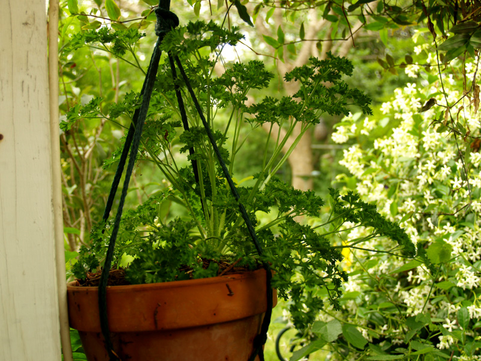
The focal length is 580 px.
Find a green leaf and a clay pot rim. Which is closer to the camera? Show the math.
Green leaf: pixel (454, 42), depth ≈ 88.0 cm
Clay pot rim: pixel (168, 284), depth ≈ 69.8 cm
Compare the depths: 69.8 < 88.0
Closer to the camera: clay pot rim
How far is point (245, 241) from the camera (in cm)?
78.8
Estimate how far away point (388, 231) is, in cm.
79.5
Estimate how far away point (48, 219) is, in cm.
72.5
